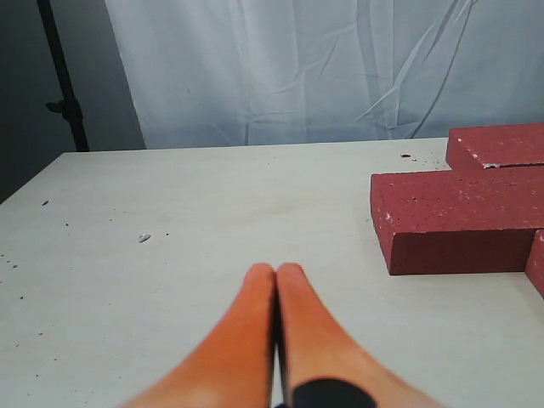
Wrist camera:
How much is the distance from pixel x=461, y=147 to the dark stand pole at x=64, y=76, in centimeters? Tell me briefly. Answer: Straight-line distance, pixel x=461, y=147 to the dark stand pole at x=64, y=76: 64.5 cm.
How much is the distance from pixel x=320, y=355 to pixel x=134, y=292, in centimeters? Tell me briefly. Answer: Straight-line distance, pixel x=320, y=355 to pixel x=134, y=292: 37.4 cm.
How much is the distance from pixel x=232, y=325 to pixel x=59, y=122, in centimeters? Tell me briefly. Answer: Straight-line distance, pixel x=232, y=325 to pixel x=59, y=122: 84.0 cm.
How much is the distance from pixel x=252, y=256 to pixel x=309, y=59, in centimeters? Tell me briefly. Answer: Straight-line distance, pixel x=252, y=256 to pixel x=309, y=59: 38.6 cm.
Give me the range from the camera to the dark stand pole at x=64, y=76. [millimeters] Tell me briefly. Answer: Measured from the camera, the dark stand pole at x=64, y=76 is 729 mm away.
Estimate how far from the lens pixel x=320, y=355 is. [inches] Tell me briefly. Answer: The distance between the lens and pixel x=320, y=355 is 2.8 in.
